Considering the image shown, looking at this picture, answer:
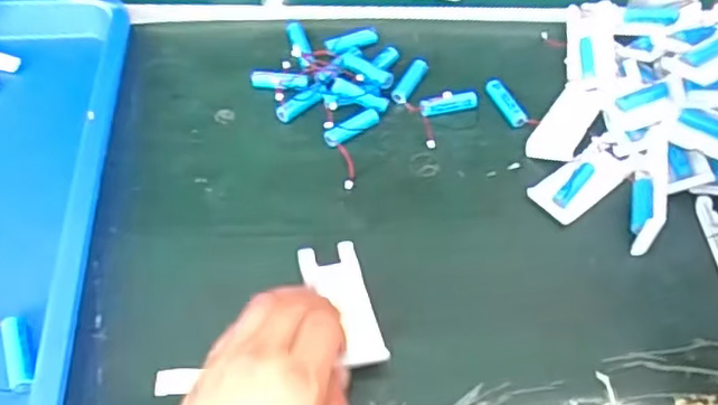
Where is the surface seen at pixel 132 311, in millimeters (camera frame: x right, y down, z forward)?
(-158, 76, 473)

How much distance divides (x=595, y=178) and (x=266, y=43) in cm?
31.4

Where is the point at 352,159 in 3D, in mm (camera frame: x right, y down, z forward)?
(-5, -35, 553)

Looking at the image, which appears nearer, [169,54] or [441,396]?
[441,396]

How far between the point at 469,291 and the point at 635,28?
301 millimetres

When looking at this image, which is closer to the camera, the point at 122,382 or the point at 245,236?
the point at 122,382

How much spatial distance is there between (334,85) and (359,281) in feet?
0.630

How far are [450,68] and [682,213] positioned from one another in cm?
23.4

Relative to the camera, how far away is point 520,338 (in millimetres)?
492

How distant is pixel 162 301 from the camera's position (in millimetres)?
484

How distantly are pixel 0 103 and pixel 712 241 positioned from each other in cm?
58.8

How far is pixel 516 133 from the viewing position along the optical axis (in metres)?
0.578

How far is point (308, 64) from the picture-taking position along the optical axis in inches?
23.60

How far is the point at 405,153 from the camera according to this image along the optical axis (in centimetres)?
56.4

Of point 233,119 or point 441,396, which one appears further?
point 233,119

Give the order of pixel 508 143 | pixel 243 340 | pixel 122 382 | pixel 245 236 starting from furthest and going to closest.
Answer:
pixel 508 143 → pixel 245 236 → pixel 122 382 → pixel 243 340

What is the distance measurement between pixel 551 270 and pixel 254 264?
225 mm

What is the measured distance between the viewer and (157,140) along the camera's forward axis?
0.566m

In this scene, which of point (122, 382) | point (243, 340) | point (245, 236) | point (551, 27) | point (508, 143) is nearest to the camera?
point (243, 340)

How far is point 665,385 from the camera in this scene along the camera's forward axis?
0.446m

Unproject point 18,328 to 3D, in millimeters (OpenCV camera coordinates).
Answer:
(-219, 81, 436)

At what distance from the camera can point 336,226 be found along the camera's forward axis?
51.3 cm

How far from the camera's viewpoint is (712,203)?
0.531 meters
